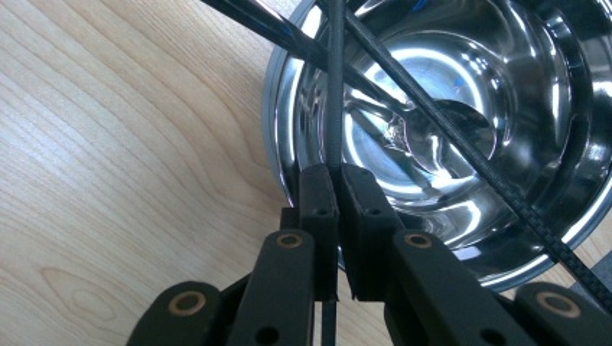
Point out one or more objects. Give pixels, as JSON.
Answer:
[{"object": "thin black strip", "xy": [332, 87]}, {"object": "mirror-bright silver bowl", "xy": [533, 108]}]

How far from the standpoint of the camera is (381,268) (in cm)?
7.7

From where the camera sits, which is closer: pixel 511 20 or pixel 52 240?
pixel 511 20

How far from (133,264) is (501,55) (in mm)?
200

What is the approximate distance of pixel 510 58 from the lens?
12.1 cm

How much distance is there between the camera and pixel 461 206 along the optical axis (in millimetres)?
151

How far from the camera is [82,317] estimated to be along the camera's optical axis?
171mm

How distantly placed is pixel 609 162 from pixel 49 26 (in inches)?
9.56

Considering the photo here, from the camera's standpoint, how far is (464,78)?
0.139 m

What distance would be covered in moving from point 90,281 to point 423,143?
185mm

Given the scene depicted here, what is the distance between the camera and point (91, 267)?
166 millimetres

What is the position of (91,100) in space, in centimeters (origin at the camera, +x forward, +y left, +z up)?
(14.9, 10.3, 3.5)

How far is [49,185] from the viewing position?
0.512 feet

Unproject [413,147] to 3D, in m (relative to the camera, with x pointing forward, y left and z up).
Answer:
(0.144, -0.050, 0.011)

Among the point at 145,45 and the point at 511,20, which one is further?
the point at 145,45

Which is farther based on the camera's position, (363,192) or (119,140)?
(119,140)

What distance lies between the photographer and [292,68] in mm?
85
